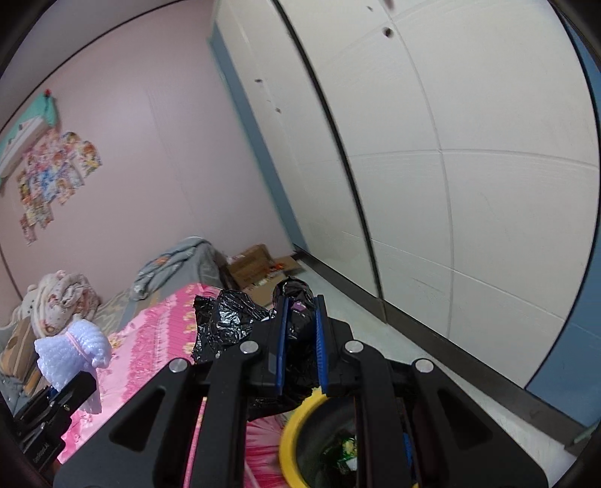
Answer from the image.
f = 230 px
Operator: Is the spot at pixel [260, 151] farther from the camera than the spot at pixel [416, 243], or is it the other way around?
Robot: the spot at pixel [260, 151]
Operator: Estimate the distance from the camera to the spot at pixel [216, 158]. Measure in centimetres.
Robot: 160.7 cm
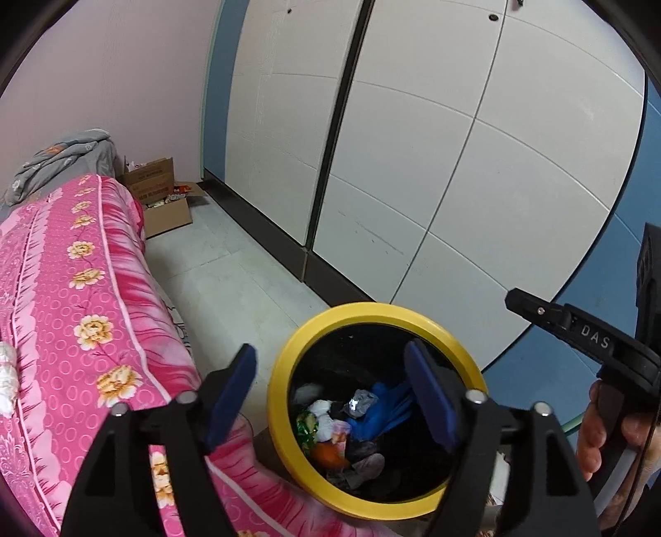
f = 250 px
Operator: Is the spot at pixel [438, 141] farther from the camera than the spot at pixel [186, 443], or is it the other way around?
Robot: the spot at pixel [438, 141]
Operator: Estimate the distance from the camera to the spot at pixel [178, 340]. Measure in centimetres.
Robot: 27.2 cm
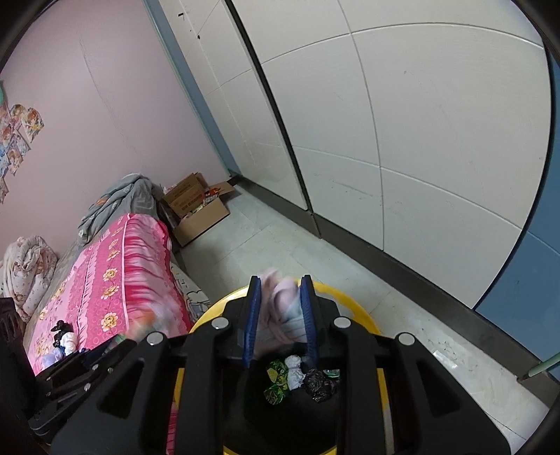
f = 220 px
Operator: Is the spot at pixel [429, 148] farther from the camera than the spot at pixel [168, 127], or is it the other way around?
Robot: the spot at pixel [168, 127]
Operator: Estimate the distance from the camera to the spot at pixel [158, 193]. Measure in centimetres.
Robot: 145.9 cm
